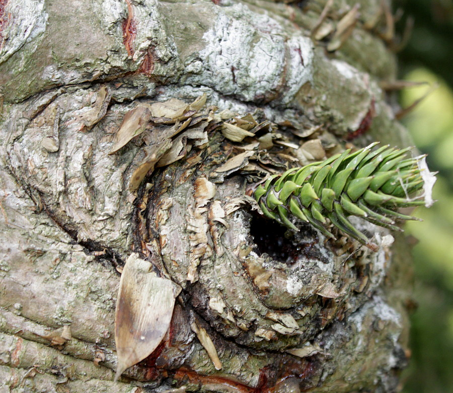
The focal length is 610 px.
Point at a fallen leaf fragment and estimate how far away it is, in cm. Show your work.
Location: (141, 312)
Edges: (116, 380), (150, 263)
Size in the image = sqrt((150 - 116)^2 + (380 - 263)^2) = 122 px
Real size: about 3.9 cm
Distance = focal length * real size / size in the image = 610 * 3.9 / 122 = 19.5 cm
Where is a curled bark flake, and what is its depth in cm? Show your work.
Location: (207, 344)
Edges: (194, 321), (221, 369)
Size in the image = sqrt((221 - 194)^2 + (369 - 321)^2) = 55 px
Real size: about 1.9 cm
Distance = focal length * real size / size in the image = 610 * 1.9 / 55 = 21.1 cm
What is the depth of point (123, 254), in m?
0.202
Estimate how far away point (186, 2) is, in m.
0.235
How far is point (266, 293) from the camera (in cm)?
20.5
